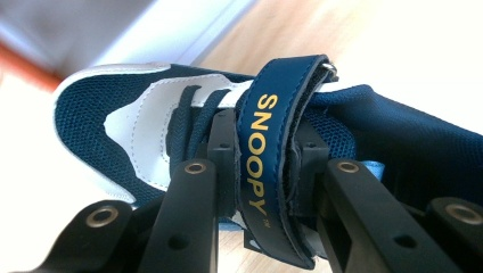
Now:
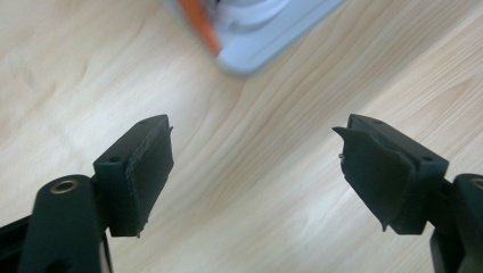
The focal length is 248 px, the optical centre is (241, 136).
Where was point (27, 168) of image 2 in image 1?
out of view
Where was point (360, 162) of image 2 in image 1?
on the gripper
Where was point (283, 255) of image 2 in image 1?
out of view
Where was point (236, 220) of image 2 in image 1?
out of view
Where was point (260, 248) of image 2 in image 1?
out of view
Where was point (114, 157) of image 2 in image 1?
on the gripper
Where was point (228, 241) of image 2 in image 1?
out of view
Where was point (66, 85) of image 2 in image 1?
out of view
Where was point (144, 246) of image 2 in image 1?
out of view
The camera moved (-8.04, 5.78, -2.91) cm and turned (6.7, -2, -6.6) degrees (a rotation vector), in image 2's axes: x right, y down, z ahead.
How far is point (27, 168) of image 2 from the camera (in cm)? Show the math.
Match in image 1: out of view, so can't triangulate
Depth ≈ 20.7 cm
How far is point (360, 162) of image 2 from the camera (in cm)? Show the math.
Match in image 1: it moves with the camera, so can't triangulate
Depth ≈ 9.4 cm
